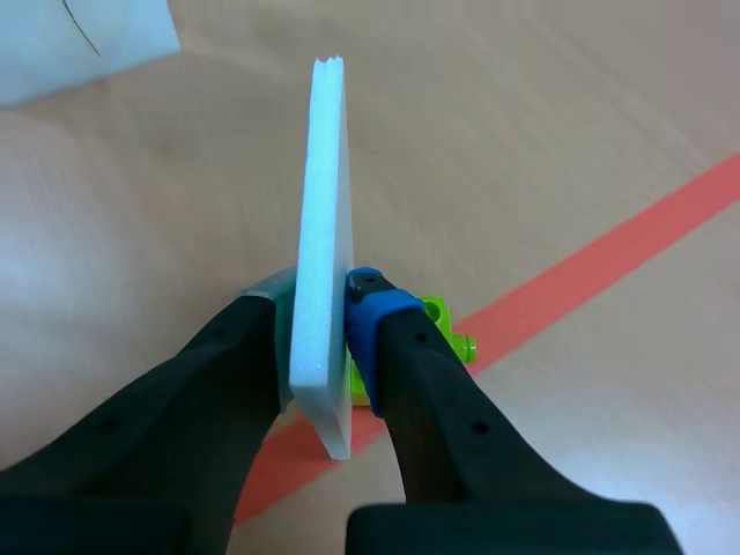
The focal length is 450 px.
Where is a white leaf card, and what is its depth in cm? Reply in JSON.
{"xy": [322, 243], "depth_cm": 9.2}
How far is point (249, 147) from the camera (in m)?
0.229
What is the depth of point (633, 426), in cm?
17.0
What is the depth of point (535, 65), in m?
0.277
